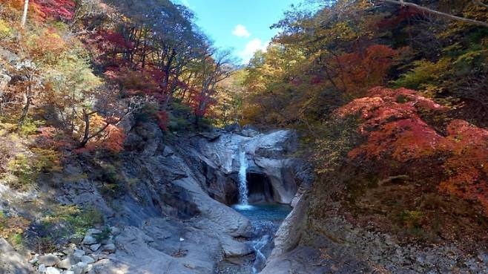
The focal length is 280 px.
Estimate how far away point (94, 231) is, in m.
7.422
